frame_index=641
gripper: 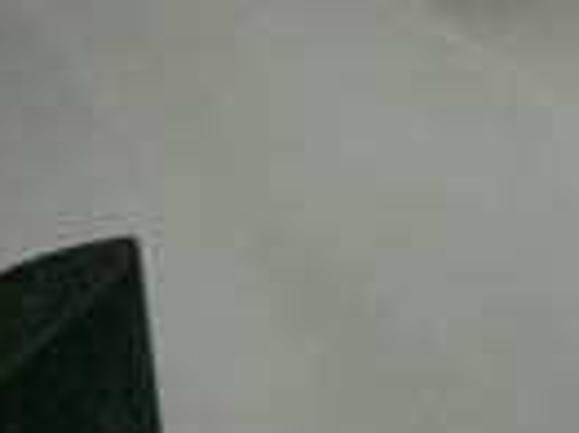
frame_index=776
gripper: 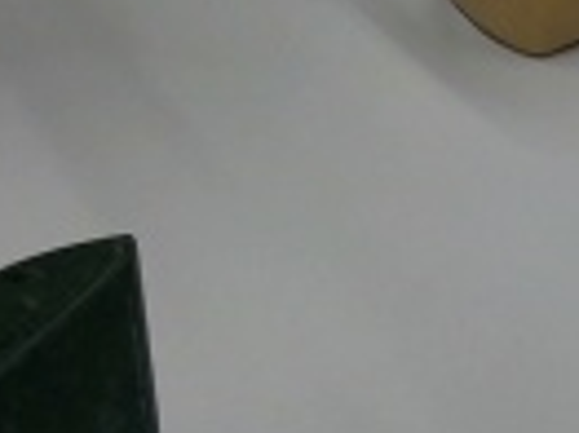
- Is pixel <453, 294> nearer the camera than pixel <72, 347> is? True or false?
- false
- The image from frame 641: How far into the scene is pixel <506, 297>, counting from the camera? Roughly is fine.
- approximately 218 millimetres
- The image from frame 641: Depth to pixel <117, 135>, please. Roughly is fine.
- approximately 279 millimetres
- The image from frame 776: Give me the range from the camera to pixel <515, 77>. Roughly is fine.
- approximately 346 millimetres
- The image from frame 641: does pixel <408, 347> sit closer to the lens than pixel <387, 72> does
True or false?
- true
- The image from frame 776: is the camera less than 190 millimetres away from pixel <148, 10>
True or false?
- false
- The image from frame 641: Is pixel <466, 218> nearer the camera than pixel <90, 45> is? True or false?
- true
